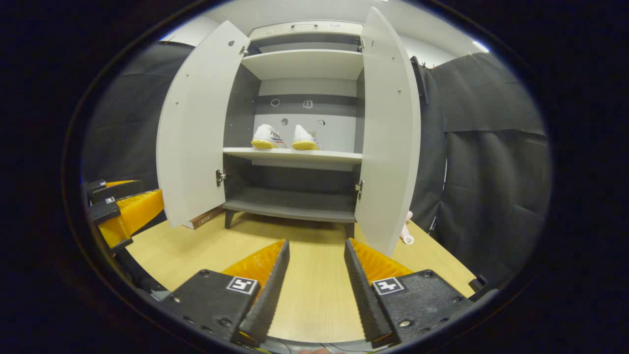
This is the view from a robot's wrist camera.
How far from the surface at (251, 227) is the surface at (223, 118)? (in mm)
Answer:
421 mm
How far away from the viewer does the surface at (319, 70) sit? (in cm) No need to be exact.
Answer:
46 cm
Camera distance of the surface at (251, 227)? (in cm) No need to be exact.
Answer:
50 cm
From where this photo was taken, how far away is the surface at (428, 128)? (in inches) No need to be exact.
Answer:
28 in
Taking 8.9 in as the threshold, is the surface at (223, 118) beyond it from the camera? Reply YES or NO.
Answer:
YES
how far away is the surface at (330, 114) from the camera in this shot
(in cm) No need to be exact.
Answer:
59 cm
